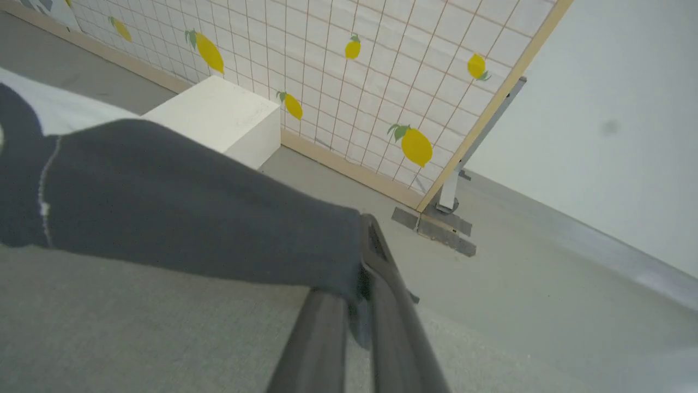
What's the range from the camera to point (423, 81)? [inches]
20.9 inches.
What's the range from the camera to point (611, 310)? [inches]
28.6 inches.
What's the range from the camera to point (314, 164)? [inches]
32.7 inches.
